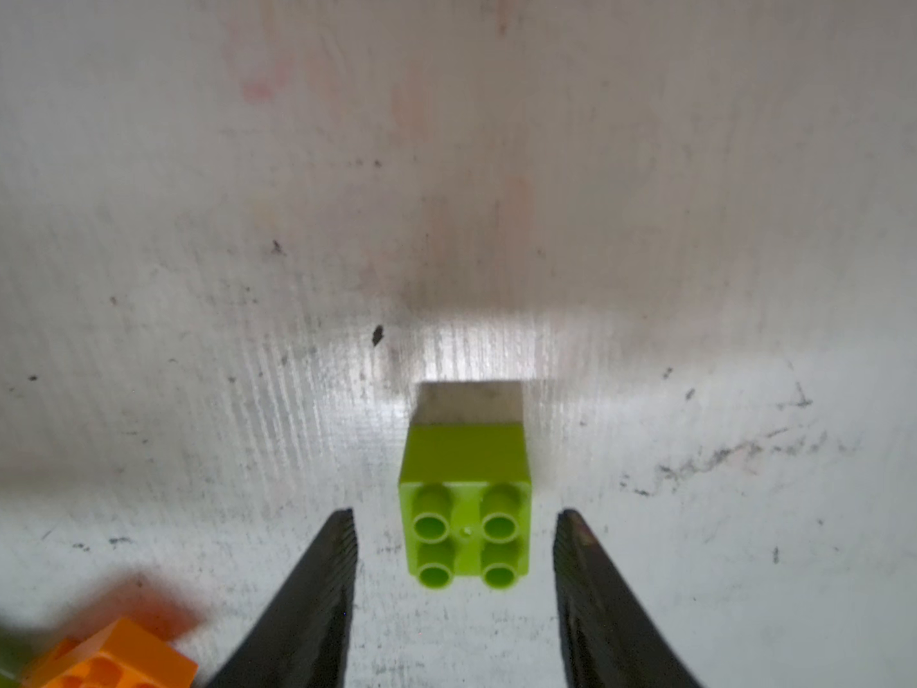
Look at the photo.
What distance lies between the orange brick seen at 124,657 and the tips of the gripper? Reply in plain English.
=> roughly 13.4 cm
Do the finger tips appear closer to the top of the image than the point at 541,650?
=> Yes.
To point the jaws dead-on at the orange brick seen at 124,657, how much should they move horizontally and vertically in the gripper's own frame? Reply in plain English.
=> The gripper should go 10.9 cm left and 7.7 cm down.
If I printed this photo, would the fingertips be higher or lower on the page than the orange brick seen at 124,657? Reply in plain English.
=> The fingertips are higher in the photo.
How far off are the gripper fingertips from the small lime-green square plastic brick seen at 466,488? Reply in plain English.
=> About 1.2 cm.
